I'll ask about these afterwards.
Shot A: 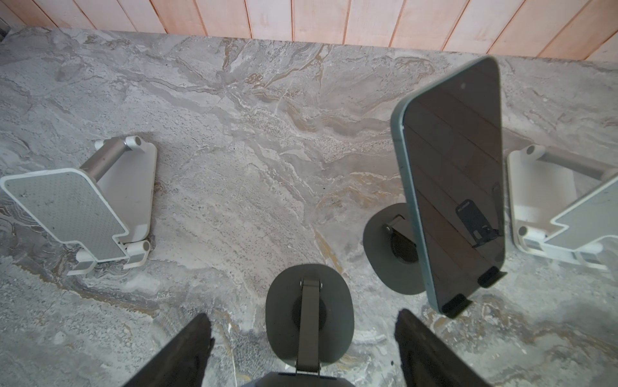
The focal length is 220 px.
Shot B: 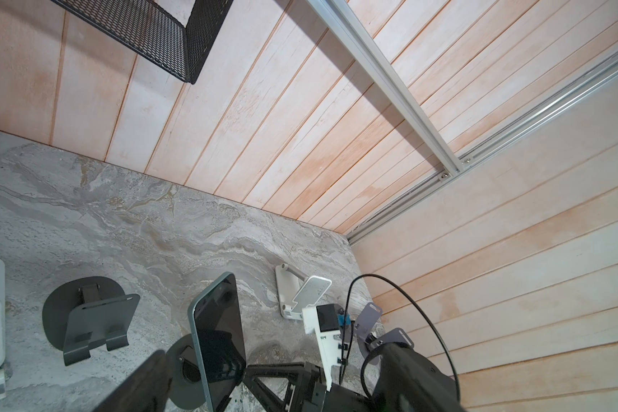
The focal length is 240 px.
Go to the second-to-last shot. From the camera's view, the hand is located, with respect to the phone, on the left.
